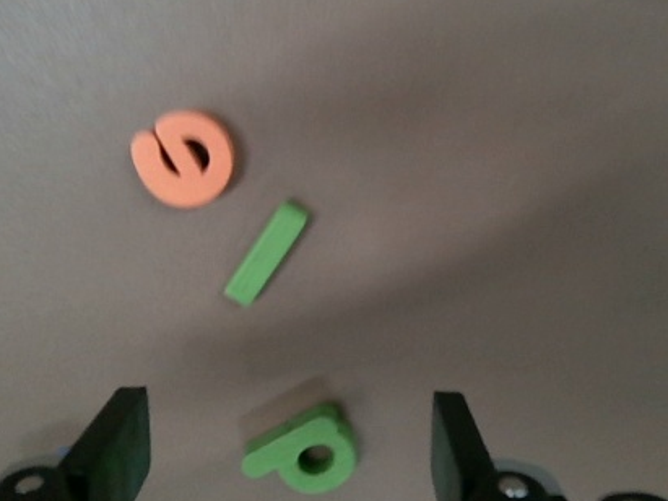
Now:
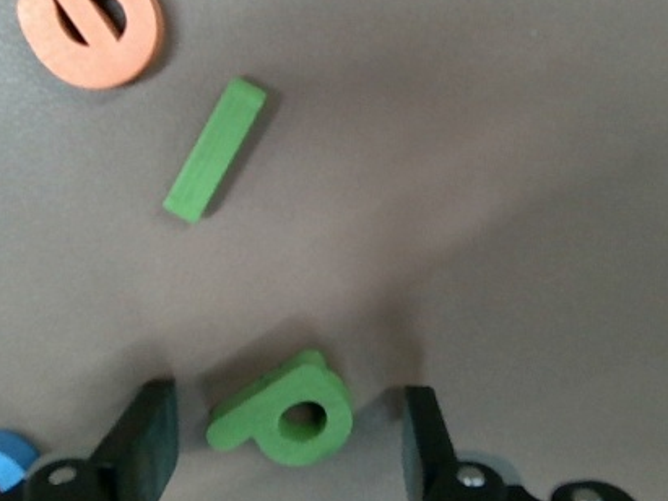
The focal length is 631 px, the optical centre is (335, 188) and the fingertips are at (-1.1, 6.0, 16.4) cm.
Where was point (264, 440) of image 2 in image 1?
[285, 472]
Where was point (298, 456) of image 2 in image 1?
[310, 486]
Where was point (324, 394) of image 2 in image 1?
[334, 440]
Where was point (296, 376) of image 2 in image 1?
[314, 424]
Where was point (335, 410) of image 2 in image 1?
[342, 453]
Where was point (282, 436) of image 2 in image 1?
[299, 470]
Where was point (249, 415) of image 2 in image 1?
[275, 452]
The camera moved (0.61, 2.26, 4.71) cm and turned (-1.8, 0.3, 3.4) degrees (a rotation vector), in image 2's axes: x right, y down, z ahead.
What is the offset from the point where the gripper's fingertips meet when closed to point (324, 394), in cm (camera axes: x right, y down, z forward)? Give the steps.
In image 1: (334, 440)
Lens distortion: small
With the camera's turn undone = (334, 440) rotated by (1.8, -0.3, -3.4) degrees = (345, 417)
Disparity in y = 417 − 394 = 23 px
Pixels from centre = 417 − 188 = 229 px
Depth = (focal length × move down − pixels from centre × move ahead) ÷ disparity = (631 × 2.26 − 229 × 4.71) ÷ 23 = (1426.06 − 1078.59) ÷ 23 = 347.47 ÷ 23 = 15.1 cm
Right of the camera = (x − centre x) × depth ÷ focal length = (324 − 335) × 15.1 ÷ 631 = -0.3 cm
Down from the camera = (y − centre y) × depth ÷ focal length = (394 − 188) × 15.1 ÷ 631 = 4.9 cm
Offset = (right, down, depth) − fingertips = (-0.3, 4.9, 15.1) − (-1.1, 6.0, 16.4) = (0.8, -1.1, -1.3) cm
Would the fingertips close on that exact spot? maybe
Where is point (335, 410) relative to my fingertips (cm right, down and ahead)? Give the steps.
In image 1: (342, 453)
Lens distortion: small
With the camera's turn undone = (342, 453) rotated by (1.8, -0.3, -3.4) degrees = (354, 429)
Disparity in x = 354 − 335 = 19 px
Pixels from centre = 354 − 335 = 19 px
Depth = (focal length × move right − pixels from centre × move ahead) ÷ disparity = (631 × 0.61 − 19 × 4.71) ÷ 19 = (384.91 − 89.49) ÷ 19 = 295.42 ÷ 19 = 15.5 cm
Right of the camera = (x − centre x) × depth ÷ focal length = (335 − 335) × 15.5 ÷ 631 = 0.0 cm
Down from the camera = (y − centre y) × depth ÷ focal length = (410 − 188) × 15.5 ÷ 631 = 5.5 cm
Offset = (right, down, depth) − fingertips = (0.0, 5.5, 15.5) − (-1.1, 6.0, 16.4) = (1.1, -0.5, -0.9) cm
Would the fingertips close on that exact spot? yes
